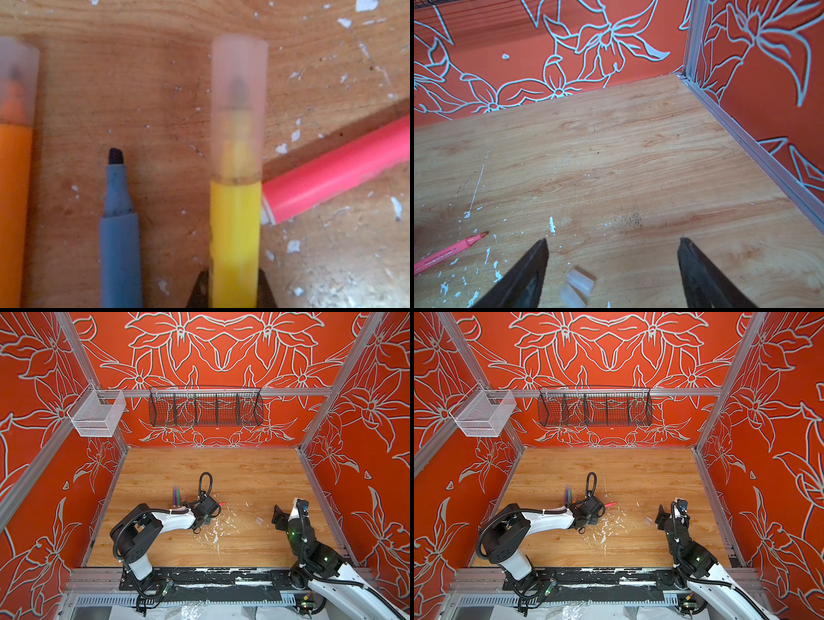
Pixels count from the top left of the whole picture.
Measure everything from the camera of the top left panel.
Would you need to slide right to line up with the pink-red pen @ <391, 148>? yep
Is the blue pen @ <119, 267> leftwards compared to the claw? yep
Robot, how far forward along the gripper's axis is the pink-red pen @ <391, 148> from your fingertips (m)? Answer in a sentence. For the fingertips to be even with the pink-red pen @ <391, 148>, the arm must advance 0.02 metres.
